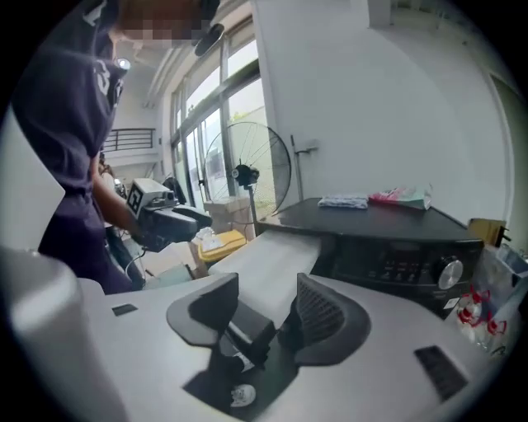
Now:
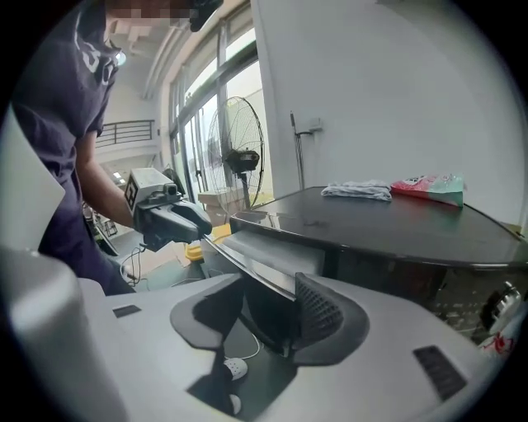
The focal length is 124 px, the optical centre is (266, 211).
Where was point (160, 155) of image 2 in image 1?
[161, 163]
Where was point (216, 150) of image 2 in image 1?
[219, 161]
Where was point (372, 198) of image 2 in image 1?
[353, 207]
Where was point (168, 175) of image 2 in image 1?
[170, 183]
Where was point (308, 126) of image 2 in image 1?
[305, 146]
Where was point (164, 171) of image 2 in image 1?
[166, 180]
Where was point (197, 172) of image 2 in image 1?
[200, 182]
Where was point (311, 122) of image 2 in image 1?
[308, 142]
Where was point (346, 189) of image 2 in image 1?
[335, 202]
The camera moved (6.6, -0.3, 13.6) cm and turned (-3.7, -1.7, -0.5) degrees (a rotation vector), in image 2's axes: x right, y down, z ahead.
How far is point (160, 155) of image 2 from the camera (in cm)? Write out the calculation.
Match in image 1: (161, 163)
Lens distortion: too large to triangulate
Depth by eye ≈ 276.2 cm
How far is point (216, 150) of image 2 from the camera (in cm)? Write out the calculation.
Match in image 1: (219, 161)
Lens distortion: too large to triangulate
Depth by eye ≈ 184.4 cm
